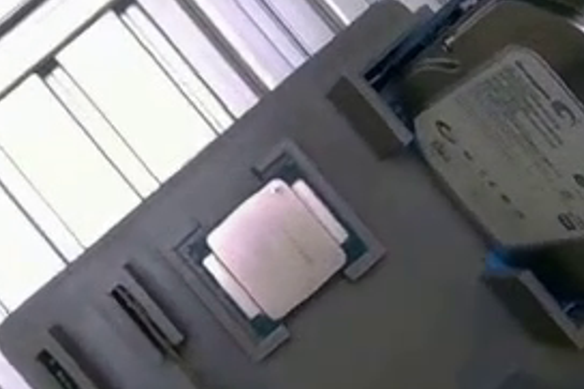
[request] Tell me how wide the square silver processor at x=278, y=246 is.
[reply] 5.0 centimetres
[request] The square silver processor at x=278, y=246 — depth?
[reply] 31.6 centimetres
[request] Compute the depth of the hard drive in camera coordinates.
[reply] 22.5 centimetres
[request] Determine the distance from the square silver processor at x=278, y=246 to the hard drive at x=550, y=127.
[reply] 11.4 centimetres
